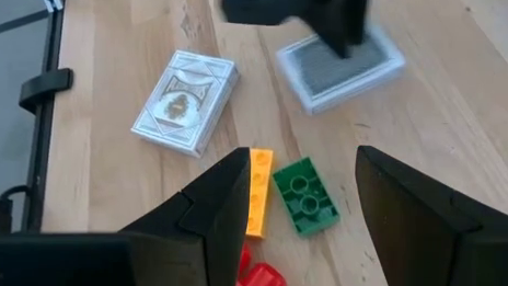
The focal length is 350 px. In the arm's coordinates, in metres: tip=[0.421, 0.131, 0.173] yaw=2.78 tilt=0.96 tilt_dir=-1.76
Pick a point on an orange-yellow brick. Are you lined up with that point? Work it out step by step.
Orange-yellow brick: pixel (262, 156)
Going straight down, the gripper lands at: (341, 253)
Gap right in the picture ≈ -0.051 m
Gap up in the picture ≈ 0.067 m
Picture right, in the arm's axes = (cos(yaw), sin(yaw)) = (cos(2.78), sin(2.78)) = (-0.935, 0.354)
Picture up, in the arm's axes = (-sin(yaw), cos(yaw)) = (-0.354, -0.935)
Move = gap right * picture right + gap up * picture up = -0.051 * (-0.935, 0.354) + 0.067 * (-0.354, -0.935) = (0.024, -0.081) m
Target = tip + move = (0.421, 0.131) + (0.024, -0.081) = (0.445, 0.050) m
Length of the move = sqrt(0.024^2 + (-0.081)^2) = 0.084 m
Lined up (within 0.02 m)? 0.084 >= 0.02, so no
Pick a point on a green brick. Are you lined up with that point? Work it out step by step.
Green brick: pixel (313, 213)
Going straight down, the gripper lands at: (341, 253)
Gap right in the picture ≈ -0.015 m
Gap up in the picture ≈ 0.023 m
Picture right, in the arm's axes = (cos(yaw), sin(yaw)) = (cos(2.78), sin(2.78)) = (-0.935, 0.354)
Picture up, in the arm's axes = (-sin(yaw), cos(yaw)) = (-0.354, -0.935)
Move = gap right * picture right + gap up * picture up = -0.015 * (-0.935, 0.354) + 0.023 * (-0.354, -0.935) = (0.006, -0.027) m
Target = tip + move = (0.421, 0.131) + (0.006, -0.027) = (0.427, 0.104) m
Length of the move = sqrt(0.006^2 + (-0.027)^2) = 0.028 m
Lined up (within 0.02 m)? 0.028 >= 0.02, so no
